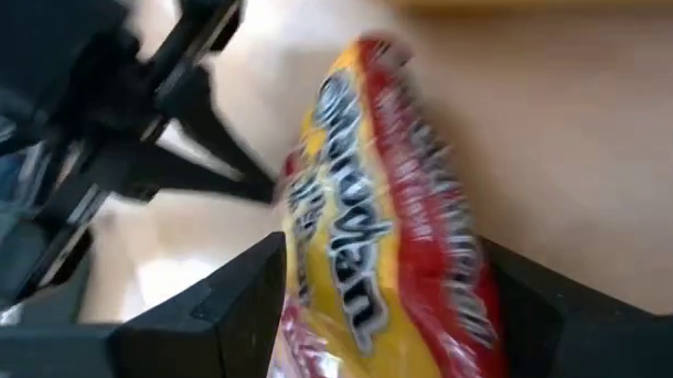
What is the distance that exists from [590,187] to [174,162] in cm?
16.9

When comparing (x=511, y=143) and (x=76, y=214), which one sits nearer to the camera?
(x=511, y=143)

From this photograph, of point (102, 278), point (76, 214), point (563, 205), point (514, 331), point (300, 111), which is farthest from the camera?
point (102, 278)

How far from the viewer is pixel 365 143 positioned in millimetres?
102

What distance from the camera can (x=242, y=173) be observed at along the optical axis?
189 millimetres

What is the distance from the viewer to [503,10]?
0.140 metres

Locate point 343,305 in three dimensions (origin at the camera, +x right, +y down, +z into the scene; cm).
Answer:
(0.2, 3.0, 9.3)

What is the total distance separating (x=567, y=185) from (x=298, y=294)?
9.4 cm

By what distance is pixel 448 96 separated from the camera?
149 mm

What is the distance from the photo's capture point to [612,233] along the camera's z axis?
0.107m

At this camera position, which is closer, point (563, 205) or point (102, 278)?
point (563, 205)

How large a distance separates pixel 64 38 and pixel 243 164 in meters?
0.089

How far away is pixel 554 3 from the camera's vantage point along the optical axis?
0.421 feet

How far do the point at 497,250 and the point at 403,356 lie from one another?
0.107 ft

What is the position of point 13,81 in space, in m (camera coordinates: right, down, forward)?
(-0.106, -0.036, 0.115)

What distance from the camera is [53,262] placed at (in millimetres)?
157

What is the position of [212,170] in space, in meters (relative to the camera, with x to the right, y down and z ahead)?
(-0.063, -0.009, 0.179)

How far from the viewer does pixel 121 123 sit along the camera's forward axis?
0.519 ft

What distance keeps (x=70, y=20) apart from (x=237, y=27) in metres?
0.119

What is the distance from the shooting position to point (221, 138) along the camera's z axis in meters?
0.182

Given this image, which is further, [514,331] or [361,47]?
[361,47]

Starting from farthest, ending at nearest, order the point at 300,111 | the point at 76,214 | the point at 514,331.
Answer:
1. the point at 300,111
2. the point at 76,214
3. the point at 514,331

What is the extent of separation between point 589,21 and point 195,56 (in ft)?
0.558
